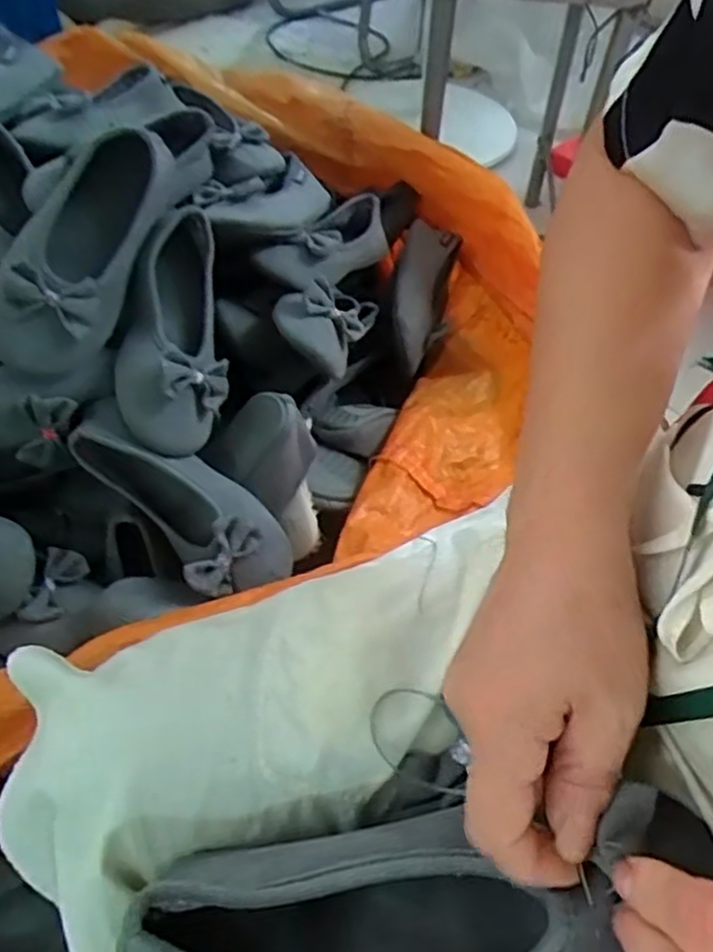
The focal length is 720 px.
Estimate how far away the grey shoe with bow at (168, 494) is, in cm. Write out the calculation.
Opposite edges: (97, 402), (261, 584)
Real span ≈ 21.7 cm
Span in pixels = √((261 − 97)² + (584 − 402)²) = 245 px
Depth = focal length × real span / span in pixels = 720 × 21.7 / 245 = 63.8 cm
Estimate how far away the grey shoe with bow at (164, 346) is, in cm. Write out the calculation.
Opposite edges: (172, 212), (192, 456)
Real span ≈ 22.6 cm
Span in pixels = √((192 − 172)² + (456 − 212)²) = 245 px
Depth = focal length × real span / span in pixels = 720 × 22.6 / 245 = 66.4 cm
